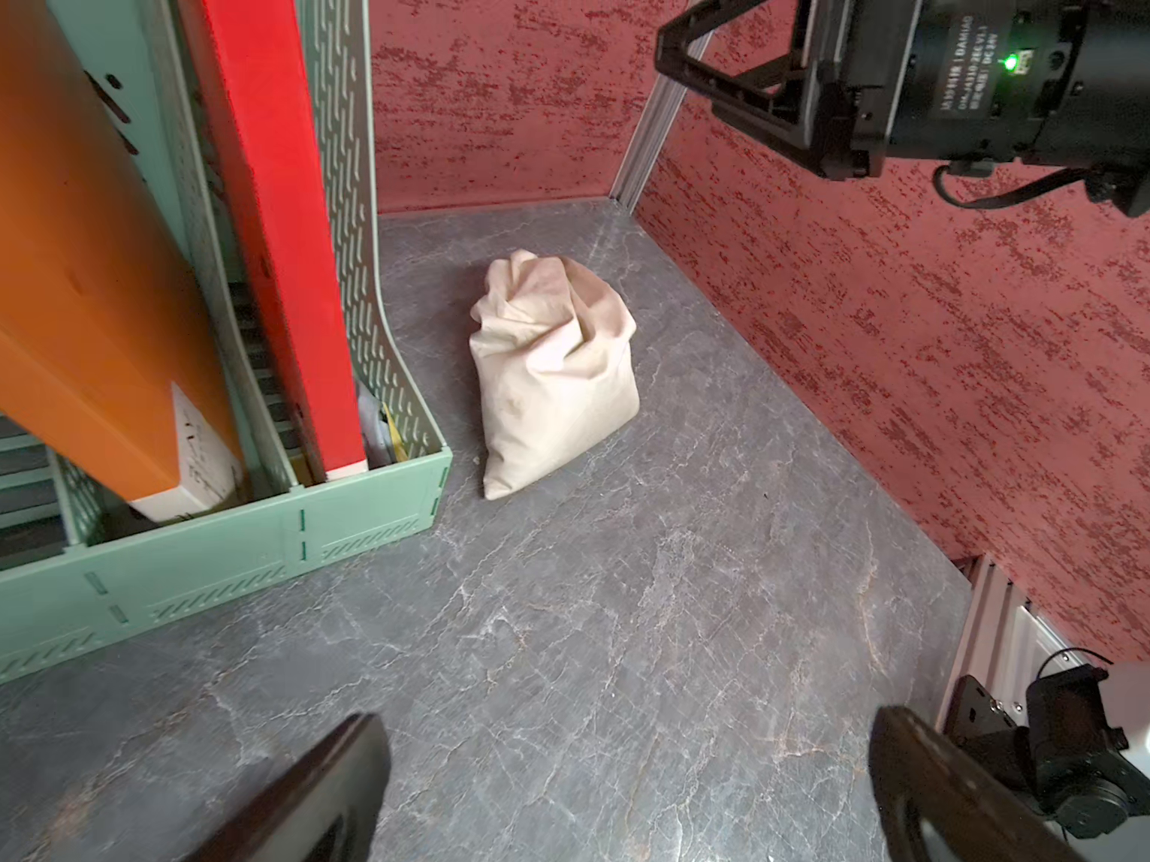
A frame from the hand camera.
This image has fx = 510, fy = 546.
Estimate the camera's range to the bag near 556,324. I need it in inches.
~15.7 inches

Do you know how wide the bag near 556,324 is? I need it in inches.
~4.7 inches

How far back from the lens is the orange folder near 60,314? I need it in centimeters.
~17.7 centimeters

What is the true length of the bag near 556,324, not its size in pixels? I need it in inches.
~6.7 inches

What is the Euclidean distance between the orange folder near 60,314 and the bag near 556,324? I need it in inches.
~10.6 inches

